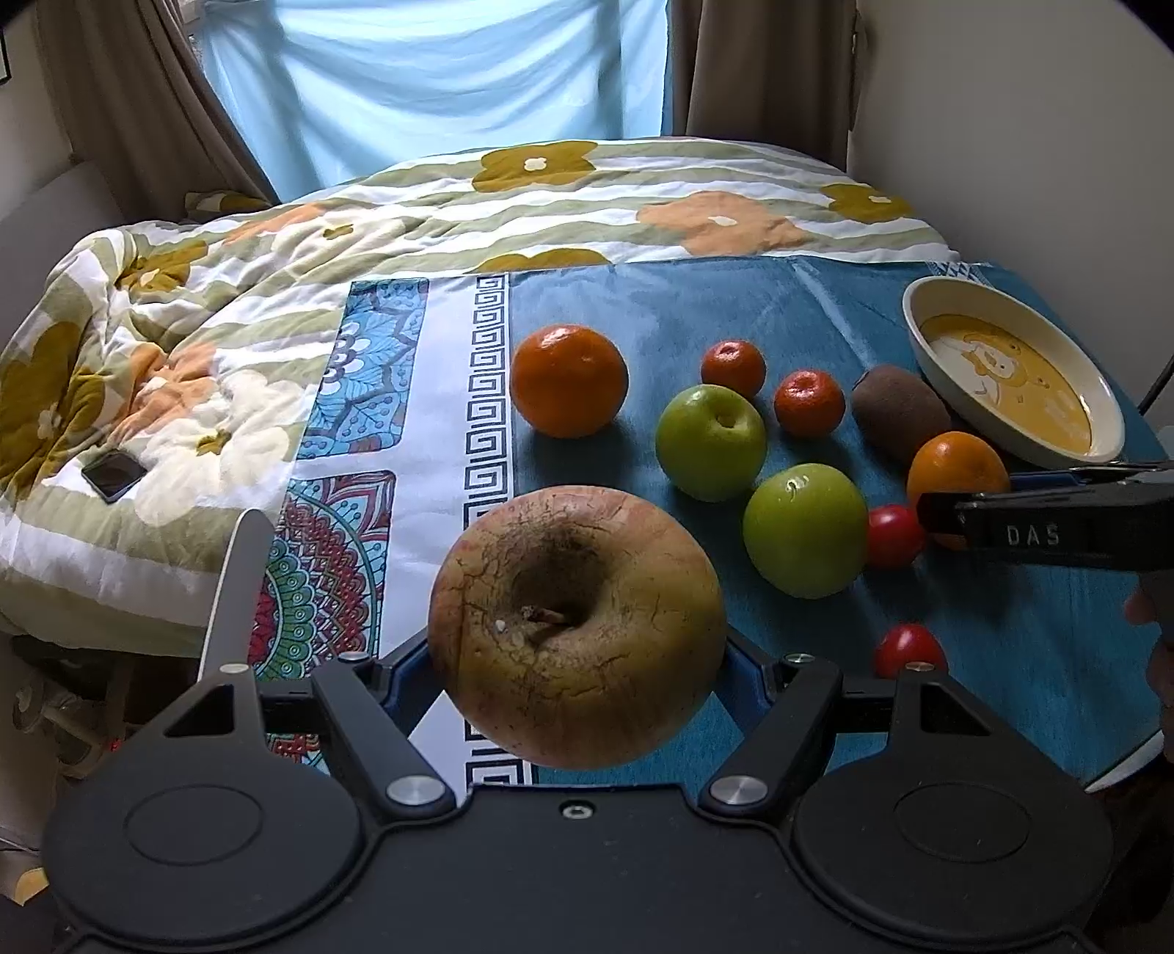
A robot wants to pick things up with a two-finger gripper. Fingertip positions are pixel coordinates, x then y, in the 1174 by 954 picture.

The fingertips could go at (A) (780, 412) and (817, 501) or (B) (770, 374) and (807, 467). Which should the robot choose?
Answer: B

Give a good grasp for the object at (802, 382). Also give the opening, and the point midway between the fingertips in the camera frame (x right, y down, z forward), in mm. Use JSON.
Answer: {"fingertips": [[776, 378], [844, 456]], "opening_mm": 67, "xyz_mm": [130, -53, 285]}

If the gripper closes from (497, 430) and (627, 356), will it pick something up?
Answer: Yes

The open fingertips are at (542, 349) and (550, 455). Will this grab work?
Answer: Yes

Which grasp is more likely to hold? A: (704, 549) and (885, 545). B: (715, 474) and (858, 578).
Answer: A

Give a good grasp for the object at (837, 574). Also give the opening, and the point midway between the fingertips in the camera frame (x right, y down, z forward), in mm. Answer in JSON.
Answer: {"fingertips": [[723, 507], [877, 589]], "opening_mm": 78, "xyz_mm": [96, 17, 222]}

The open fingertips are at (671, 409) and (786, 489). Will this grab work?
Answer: No

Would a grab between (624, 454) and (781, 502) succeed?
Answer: No

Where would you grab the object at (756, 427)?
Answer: [[633, 467], [778, 450]]

